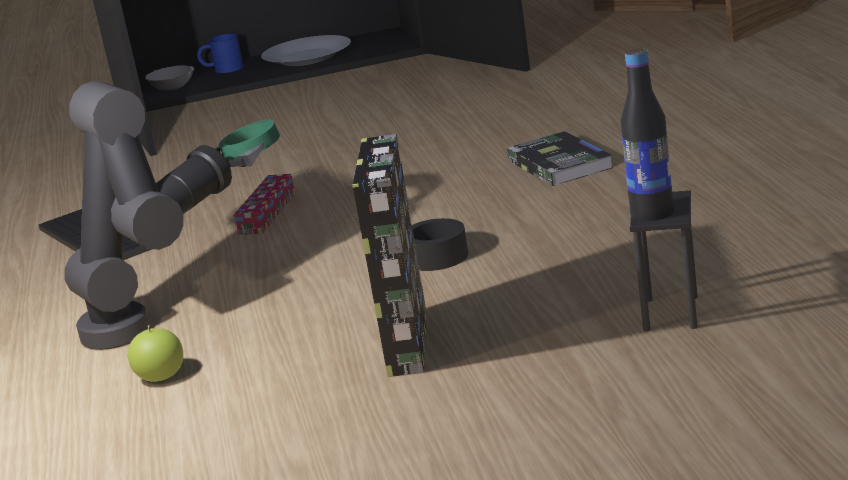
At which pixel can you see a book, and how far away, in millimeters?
(559,158), 2647 millimeters

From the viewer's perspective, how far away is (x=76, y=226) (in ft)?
8.969

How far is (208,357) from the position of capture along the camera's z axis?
2.160 metres

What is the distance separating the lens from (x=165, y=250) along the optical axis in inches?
102.14

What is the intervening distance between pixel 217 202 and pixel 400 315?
0.910 m

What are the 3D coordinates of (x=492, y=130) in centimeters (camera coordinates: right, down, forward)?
(14.0, -22.3, 293.6)

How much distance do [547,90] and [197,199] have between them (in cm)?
111.6

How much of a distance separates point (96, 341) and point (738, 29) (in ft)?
5.586

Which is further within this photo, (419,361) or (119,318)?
(119,318)

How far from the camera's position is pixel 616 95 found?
3.023 metres

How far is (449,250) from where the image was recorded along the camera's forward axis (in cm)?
232.2

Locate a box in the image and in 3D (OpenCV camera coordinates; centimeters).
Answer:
[264,204], at (-29.0, -6.5, 261.4)

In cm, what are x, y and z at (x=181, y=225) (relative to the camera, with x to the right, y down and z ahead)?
(-36.9, -2.2, 218.7)

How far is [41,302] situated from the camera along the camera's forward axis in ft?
8.064

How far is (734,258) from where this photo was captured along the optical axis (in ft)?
7.213

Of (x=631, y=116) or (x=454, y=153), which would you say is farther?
(x=454, y=153)

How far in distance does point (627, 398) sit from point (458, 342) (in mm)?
312

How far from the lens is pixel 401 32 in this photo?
3.719 m
